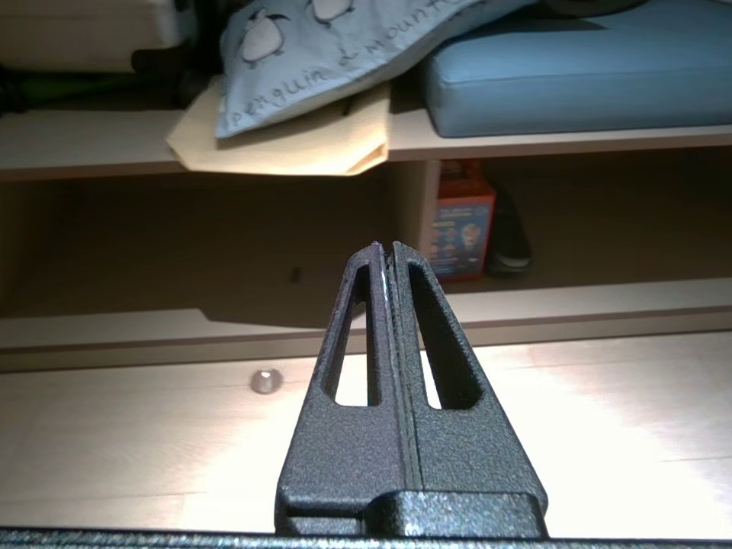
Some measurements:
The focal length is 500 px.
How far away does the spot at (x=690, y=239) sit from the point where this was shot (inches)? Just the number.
42.6
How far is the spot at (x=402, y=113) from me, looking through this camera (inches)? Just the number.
29.3
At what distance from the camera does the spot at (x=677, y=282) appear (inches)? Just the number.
38.9
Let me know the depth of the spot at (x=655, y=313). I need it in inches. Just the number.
37.0
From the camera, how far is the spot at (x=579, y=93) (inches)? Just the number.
26.2
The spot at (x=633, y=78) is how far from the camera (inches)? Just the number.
26.2
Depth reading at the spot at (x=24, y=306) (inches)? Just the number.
36.7
